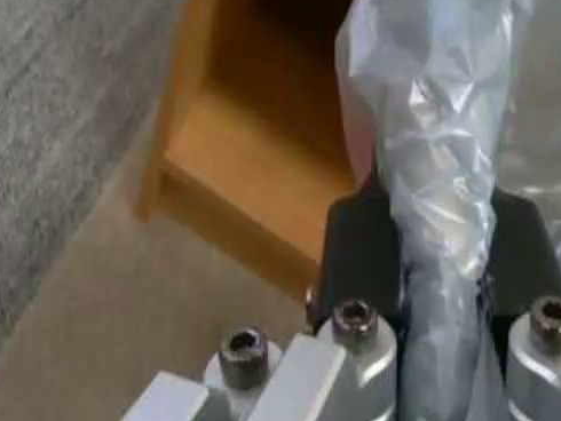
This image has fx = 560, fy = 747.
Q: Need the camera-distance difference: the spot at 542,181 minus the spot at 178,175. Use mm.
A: -347 millimetres
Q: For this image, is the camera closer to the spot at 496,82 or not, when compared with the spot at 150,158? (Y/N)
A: Y
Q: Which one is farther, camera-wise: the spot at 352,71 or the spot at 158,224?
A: the spot at 158,224
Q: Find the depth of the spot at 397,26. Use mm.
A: 109 millimetres
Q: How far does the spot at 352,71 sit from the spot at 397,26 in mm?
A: 12 millimetres
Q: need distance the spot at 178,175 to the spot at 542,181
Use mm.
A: 375 millimetres
